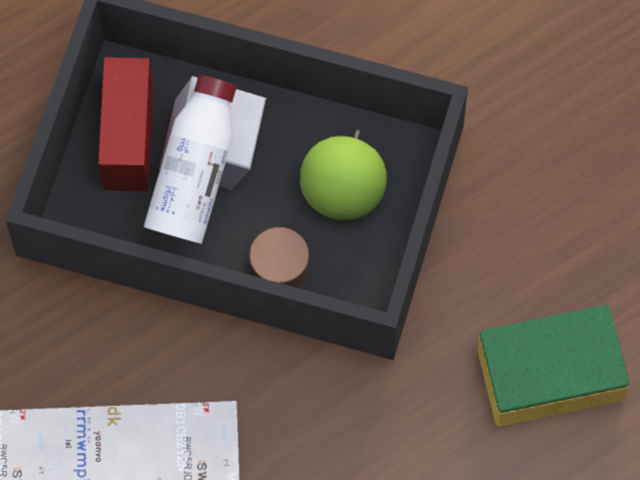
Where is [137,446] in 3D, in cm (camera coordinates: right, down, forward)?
(-13.5, 15.3, 211.7)

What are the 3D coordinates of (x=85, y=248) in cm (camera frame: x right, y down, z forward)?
(-17.4, 0.6, 212.5)

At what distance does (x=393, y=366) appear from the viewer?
2.157 meters

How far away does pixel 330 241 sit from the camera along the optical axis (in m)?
2.190

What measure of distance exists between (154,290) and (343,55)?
22.8 cm

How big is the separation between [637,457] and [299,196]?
0.327m

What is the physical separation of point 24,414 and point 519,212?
409mm

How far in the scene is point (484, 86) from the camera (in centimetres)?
223.8

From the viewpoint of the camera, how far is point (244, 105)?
216.1cm

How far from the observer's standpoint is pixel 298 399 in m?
2.148

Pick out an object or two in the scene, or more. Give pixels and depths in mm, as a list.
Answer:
- sponge (553,365): 2114 mm
- bottle (193,162): 2098 mm

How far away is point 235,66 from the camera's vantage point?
7.295 feet

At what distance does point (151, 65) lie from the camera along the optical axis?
2243 millimetres

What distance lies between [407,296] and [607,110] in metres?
0.241

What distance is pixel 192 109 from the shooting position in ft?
6.910
